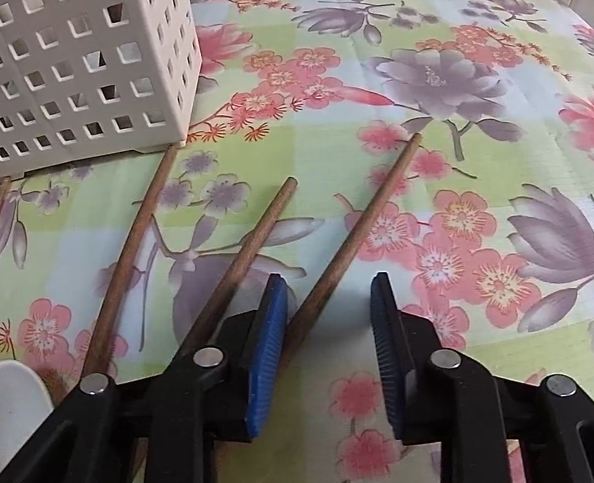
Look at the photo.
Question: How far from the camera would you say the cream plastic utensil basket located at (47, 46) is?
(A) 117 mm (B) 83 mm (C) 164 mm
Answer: (A) 117 mm

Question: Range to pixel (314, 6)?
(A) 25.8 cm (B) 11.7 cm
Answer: (A) 25.8 cm

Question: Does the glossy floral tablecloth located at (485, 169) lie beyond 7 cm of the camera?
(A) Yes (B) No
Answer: (A) Yes

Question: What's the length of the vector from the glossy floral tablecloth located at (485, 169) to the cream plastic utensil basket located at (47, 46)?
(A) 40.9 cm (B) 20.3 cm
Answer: (B) 20.3 cm

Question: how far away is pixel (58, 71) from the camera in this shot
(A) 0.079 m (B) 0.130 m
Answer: (B) 0.130 m

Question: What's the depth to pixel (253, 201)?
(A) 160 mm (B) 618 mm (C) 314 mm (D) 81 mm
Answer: (A) 160 mm

